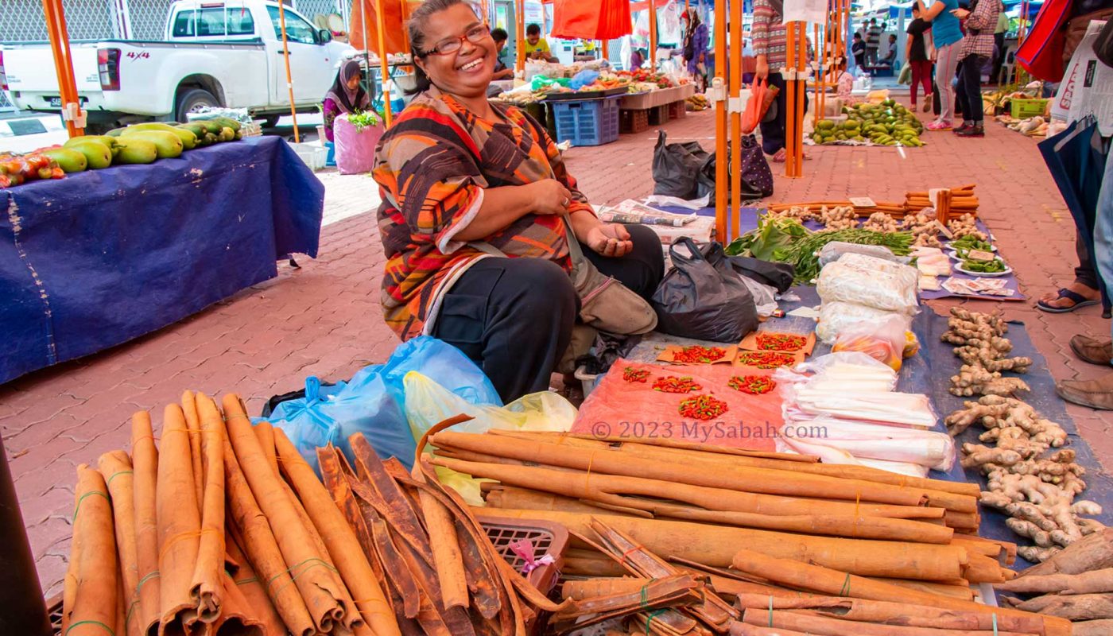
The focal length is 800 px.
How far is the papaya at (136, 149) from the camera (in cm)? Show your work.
Opposite edges: (118, 150), (157, 153)
Real size: about 22.6 cm
Size in the image = sqrt((157 - 118)^2 + (153 - 150)^2) = 39 px
Distance from the camera = focal length * real size / size in the image = 800 * 22.6 / 39 = 463.6 cm
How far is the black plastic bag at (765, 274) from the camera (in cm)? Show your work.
Opposite edges: (729, 260), (794, 272)
Real size: about 34.2 cm
Size in the image = sqrt((794 - 729)^2 + (272 - 260)^2) = 66 px
Distance from the camera = focal length * real size / size in the image = 800 * 34.2 / 66 = 414.5 cm
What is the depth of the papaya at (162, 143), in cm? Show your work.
Opposite edges: (127, 129), (179, 156)
Real size: about 34.6 cm
Size in the image = sqrt((179 - 127)^2 + (156 - 129)^2) = 59 px
Distance from the camera = focal length * real size / size in the image = 800 * 34.6 / 59 = 469.2 cm
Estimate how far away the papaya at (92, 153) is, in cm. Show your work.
Opposite edges: (75, 137), (108, 167)
Real size: about 24.4 cm
Size in the image = sqrt((108 - 75)^2 + (167 - 137)^2) = 45 px
Distance from the camera = focal length * real size / size in the image = 800 * 24.4 / 45 = 433.8 cm
